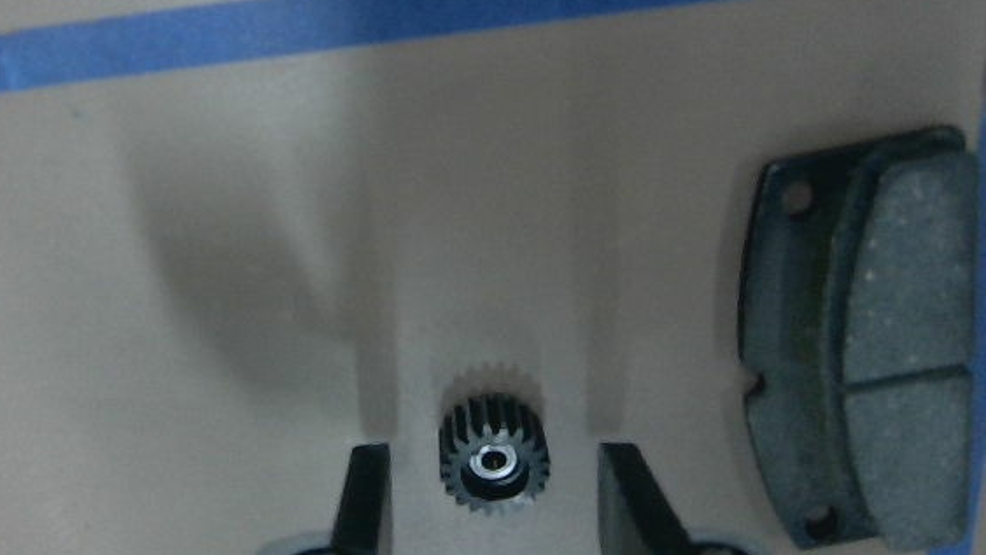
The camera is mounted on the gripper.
how far from the gear are the gripper tips right now
=> 1.2 cm
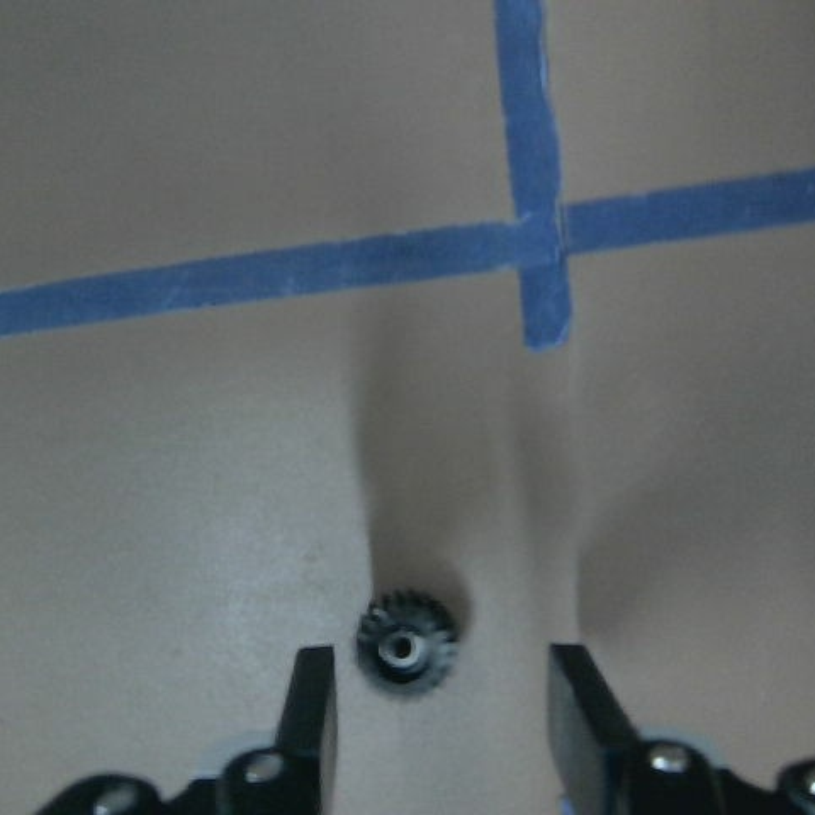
how far from the gear are the gripper tips right now
=> 1.9 cm
